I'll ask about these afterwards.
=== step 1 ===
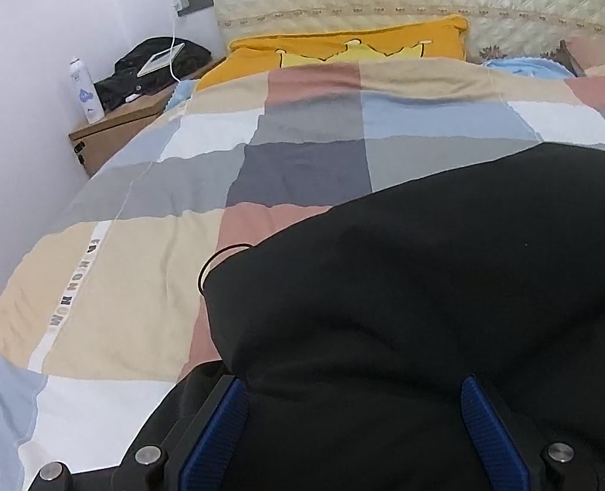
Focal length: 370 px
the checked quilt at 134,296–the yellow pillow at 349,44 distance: 67 cm.
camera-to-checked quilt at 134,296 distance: 35 cm.
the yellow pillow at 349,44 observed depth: 72 cm.
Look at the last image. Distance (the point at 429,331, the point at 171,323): 26 cm.
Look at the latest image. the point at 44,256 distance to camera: 46 cm.
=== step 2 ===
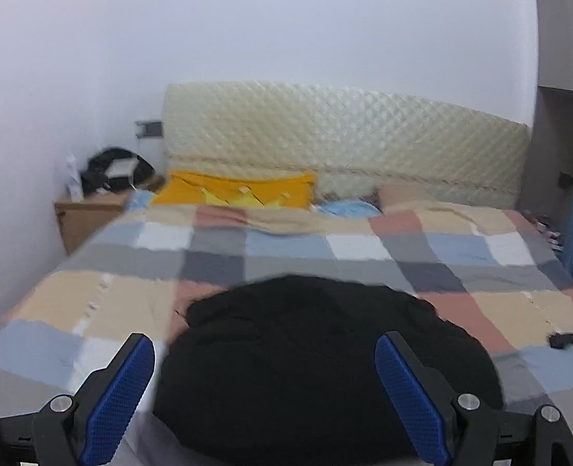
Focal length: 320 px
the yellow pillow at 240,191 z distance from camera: 121 cm.
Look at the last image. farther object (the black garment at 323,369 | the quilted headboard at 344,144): The quilted headboard.
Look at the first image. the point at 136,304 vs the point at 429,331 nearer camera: The point at 429,331.
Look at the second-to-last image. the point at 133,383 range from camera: 26 cm.
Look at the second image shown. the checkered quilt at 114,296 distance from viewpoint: 68 cm.
